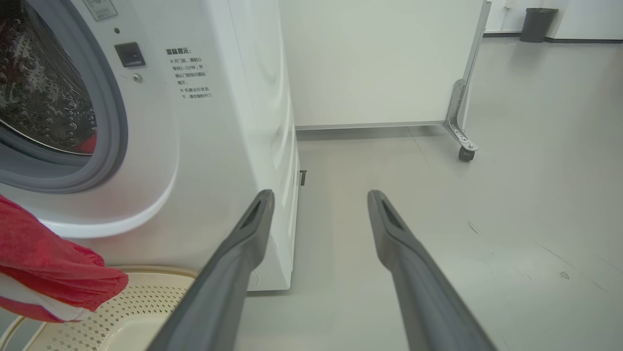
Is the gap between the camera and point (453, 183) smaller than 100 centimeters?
Yes.
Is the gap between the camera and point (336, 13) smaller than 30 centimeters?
No.
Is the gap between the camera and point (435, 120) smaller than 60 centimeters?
No.
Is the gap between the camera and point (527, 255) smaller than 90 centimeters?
Yes.
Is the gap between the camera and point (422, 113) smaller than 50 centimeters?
No.
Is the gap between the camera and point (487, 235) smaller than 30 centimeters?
No.
